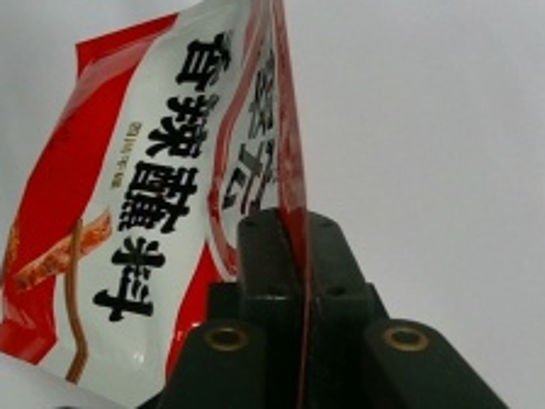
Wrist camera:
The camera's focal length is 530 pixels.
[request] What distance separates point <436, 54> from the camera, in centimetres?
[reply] 26.9
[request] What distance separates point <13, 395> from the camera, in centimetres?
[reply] 21.1
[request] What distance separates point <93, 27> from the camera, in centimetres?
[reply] 26.7
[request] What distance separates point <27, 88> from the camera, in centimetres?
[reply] 25.6
